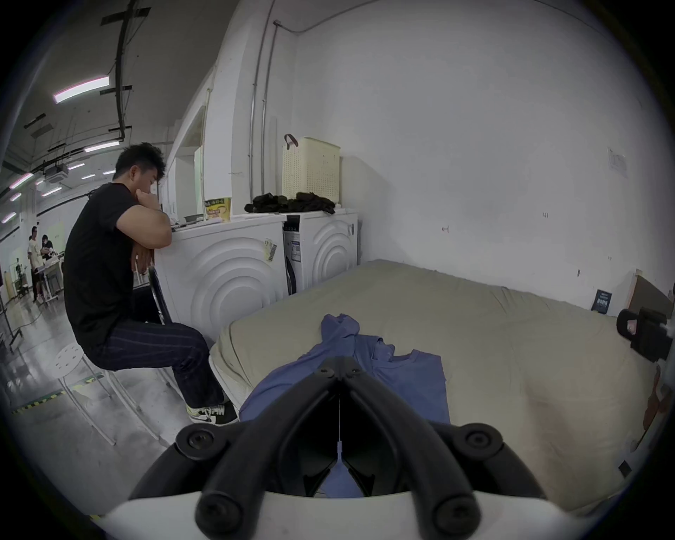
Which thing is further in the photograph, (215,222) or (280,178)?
(280,178)

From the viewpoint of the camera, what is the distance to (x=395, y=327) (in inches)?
24.20

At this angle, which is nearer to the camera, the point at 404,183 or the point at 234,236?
the point at 234,236

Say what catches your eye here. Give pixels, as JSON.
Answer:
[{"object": "person", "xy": [106, 263]}]

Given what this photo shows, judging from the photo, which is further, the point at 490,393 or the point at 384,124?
the point at 384,124

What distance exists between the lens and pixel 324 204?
1.08 meters

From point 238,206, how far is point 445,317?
1639 mm

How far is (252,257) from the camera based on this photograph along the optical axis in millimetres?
765

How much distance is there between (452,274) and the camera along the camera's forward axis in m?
1.17

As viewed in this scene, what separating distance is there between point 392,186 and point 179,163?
167.94 inches

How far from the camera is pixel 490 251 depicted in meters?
0.98

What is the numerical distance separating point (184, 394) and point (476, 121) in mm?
2055

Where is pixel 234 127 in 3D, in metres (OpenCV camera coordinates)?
(-0.857, -1.184, 1.232)

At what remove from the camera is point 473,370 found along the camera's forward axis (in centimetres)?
40.4

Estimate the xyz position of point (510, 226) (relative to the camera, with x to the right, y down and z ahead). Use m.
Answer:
(1.013, -0.259, 0.865)

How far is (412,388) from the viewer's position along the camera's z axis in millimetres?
368

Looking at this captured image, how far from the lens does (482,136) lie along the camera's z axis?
80.4cm

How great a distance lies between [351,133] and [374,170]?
0.39 m
